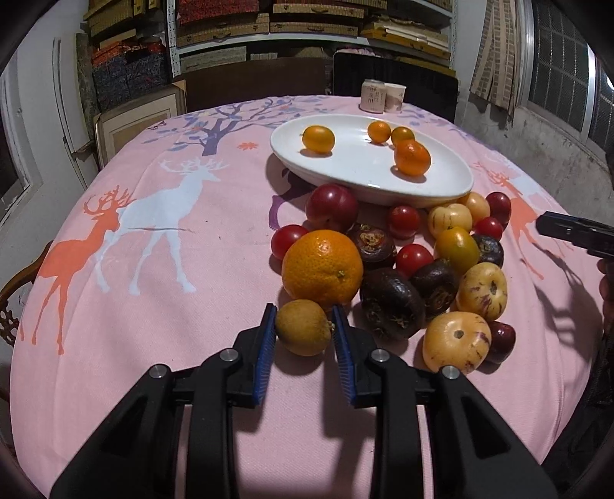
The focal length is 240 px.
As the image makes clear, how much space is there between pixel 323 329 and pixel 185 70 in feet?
5.06

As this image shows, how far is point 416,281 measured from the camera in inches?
4.84

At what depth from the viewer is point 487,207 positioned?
193 mm

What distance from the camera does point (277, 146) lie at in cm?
23.7

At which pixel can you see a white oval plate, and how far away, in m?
[353, 169], 0.256 m

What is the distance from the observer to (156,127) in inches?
18.86

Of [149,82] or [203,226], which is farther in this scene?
[149,82]

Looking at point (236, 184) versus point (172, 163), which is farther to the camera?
point (172, 163)

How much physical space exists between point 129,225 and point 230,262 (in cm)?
13.5

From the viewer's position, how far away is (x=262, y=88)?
3.618 feet

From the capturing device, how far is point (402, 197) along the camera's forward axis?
17.3 cm

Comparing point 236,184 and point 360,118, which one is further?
point 360,118

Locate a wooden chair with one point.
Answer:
(25,276)

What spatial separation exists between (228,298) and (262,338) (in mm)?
67

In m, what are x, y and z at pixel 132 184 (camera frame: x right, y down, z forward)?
(-0.230, -0.092, 0.247)

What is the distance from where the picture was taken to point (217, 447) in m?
0.04

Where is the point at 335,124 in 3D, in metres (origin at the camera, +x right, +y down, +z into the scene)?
(0.050, -0.206, 0.337)

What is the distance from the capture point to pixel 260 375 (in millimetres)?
72

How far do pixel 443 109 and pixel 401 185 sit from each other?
1.72 meters

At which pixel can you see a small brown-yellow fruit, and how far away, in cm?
[303,326], 10.3 cm
